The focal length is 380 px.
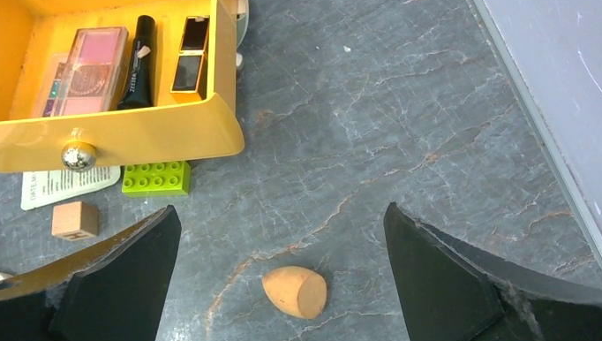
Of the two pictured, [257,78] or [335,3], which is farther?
[335,3]

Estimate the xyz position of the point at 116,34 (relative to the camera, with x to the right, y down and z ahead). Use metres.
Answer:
(-0.158, -0.117, 0.319)

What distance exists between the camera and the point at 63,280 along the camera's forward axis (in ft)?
0.249

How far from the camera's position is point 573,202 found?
1.163ft

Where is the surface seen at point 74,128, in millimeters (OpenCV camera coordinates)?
(-148, -27, 242)

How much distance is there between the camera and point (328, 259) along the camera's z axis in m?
0.349

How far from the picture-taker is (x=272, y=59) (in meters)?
0.441

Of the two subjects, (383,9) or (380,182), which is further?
(383,9)

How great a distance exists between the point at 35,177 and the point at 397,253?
0.426m

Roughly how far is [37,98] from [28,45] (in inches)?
2.61

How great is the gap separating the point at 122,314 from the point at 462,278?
0.272 ft

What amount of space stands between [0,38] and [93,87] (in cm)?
10.4

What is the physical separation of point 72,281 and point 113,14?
0.351m

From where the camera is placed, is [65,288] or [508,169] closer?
[65,288]

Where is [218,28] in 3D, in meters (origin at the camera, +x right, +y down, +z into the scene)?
(-0.056, -0.096, 0.255)

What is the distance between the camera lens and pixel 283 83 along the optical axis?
1.402 ft

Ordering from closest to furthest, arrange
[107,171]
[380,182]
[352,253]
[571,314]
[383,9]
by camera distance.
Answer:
[571,314], [352,253], [380,182], [107,171], [383,9]

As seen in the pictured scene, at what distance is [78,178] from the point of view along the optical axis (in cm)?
40.0

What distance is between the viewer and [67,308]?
71mm

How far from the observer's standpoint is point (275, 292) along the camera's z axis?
12.26 inches

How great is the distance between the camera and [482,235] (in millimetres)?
345

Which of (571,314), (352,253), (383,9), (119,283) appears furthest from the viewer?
(383,9)

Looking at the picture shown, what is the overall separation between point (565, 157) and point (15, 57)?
1.738ft
